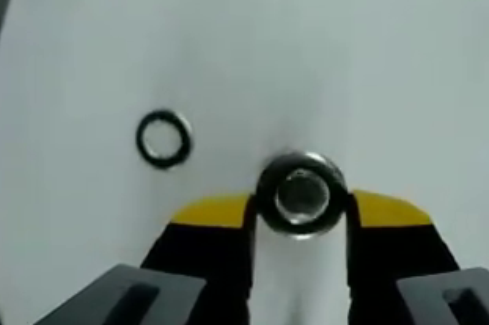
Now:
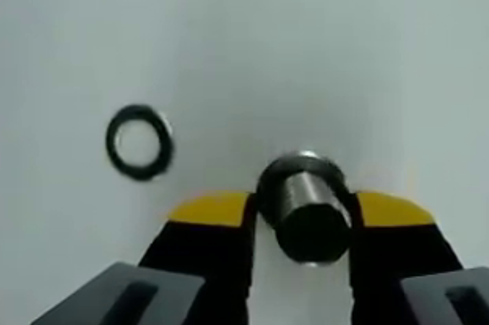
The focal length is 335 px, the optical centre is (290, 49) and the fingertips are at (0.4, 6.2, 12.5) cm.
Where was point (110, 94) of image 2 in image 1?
[127, 101]
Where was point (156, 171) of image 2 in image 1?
[175, 162]
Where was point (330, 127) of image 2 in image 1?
[326, 132]
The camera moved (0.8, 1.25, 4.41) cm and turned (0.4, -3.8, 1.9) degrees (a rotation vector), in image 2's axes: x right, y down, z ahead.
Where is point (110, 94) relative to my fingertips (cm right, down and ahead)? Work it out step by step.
Match in image 1: (127, 101)
Lens distortion: too large to triangulate
Depth: about 14.0 cm
Right of the camera: about -8.5 cm
Down from the camera: about 2.2 cm
Offset = (right, down, depth) - fingertips = (-8.5, 2.2, 14.0) - (0.4, 6.2, 12.5) = (-8.9, -4.0, 1.5) cm
If I closed now, would that point be between the fingertips? no
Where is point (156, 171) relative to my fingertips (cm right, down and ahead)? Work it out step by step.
Match in image 1: (175, 162)
Lens distortion: large, but it has little effect on this depth
Without the rotation = (175, 162) rotated by (-0.4, 3.8, -1.9) degrees = (203, 166)
Shift in x = 203 - 156 = 47 px
Pixels from centre = 203 - 290 = -87 px
Depth = (focal length * move right - pixels from centre * move ahead) / shift = (335 * 0.8 - (-87) * 4.41) / 47 = (268 - (-383.67)) / 47 = 651.67 / 47 = 13.9 cm
Right of the camera: about -6.2 cm
Down from the camera: about 5.7 cm
Offset = (right, down, depth) - fingertips = (-6.2, 5.7, 13.9) - (0.4, 6.2, 12.5) = (-6.6, -0.5, 1.4) cm
If I closed now, would that point be between the fingertips? no
